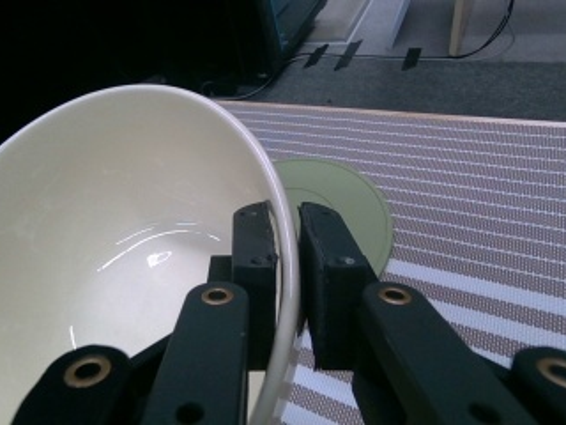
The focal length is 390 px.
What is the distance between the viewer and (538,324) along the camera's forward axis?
0.231 m

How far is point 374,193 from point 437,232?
0.055m

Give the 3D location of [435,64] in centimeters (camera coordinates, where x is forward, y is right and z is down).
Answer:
(147.1, 56.5, -55.0)

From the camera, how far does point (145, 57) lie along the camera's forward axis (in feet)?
4.961

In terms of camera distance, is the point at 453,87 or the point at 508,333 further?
the point at 453,87

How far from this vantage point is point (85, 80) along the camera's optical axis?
1.235 m

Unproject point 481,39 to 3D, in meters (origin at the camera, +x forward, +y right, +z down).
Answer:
(1.486, 0.738, -0.644)

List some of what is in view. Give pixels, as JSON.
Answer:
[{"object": "plate", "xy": [338, 208]}, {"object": "bowl", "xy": [82, 266]}]

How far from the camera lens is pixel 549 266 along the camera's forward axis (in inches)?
9.87

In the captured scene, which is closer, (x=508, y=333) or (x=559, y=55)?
(x=508, y=333)

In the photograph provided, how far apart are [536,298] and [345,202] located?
13.6cm

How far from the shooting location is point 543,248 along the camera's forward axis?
0.258 metres

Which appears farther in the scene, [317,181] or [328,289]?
[317,181]

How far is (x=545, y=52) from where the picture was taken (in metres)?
1.377

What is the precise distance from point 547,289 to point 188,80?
64.84 inches

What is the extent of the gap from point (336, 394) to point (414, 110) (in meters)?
1.271

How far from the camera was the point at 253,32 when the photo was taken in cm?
145.4

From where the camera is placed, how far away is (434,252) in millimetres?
272
